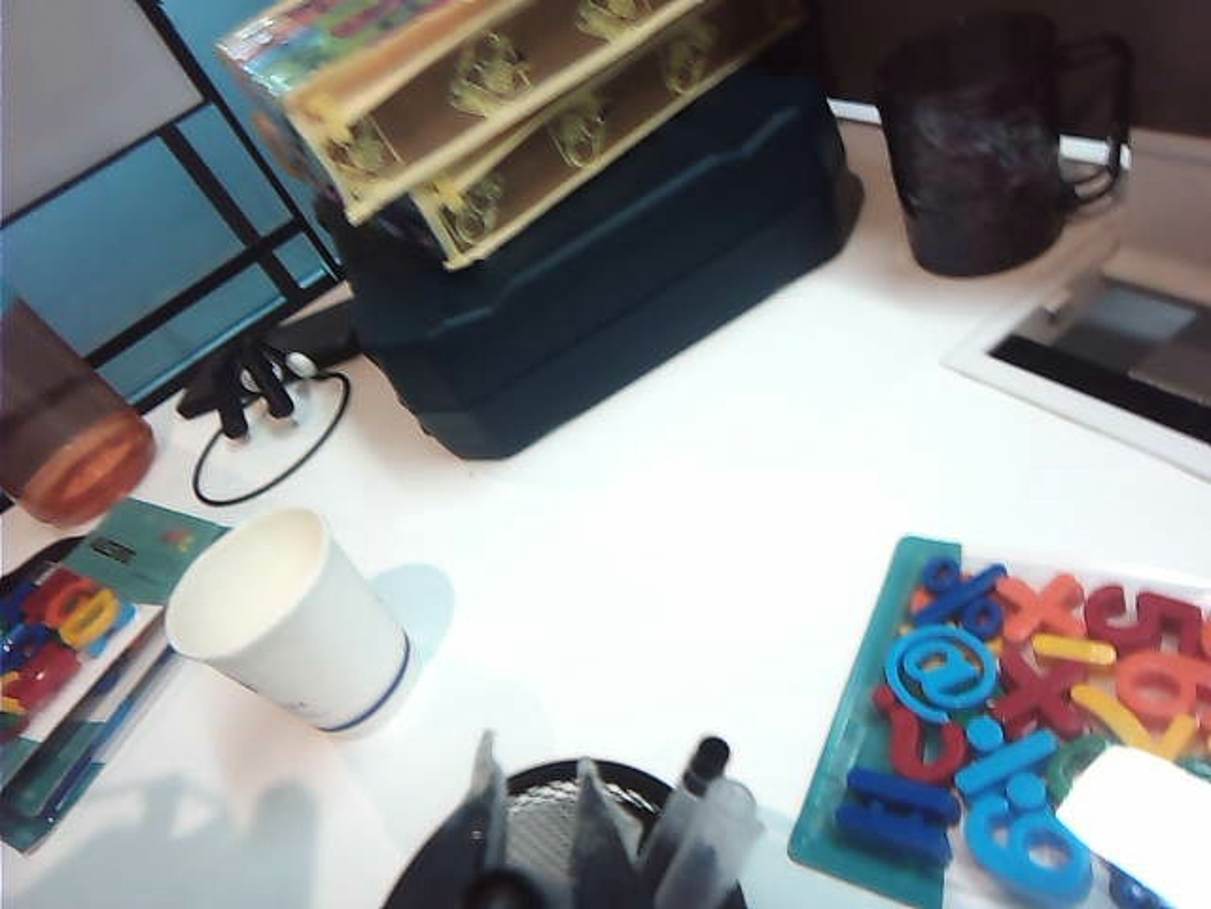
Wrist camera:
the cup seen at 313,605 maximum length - 9.5cm
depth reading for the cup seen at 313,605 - 32.4cm
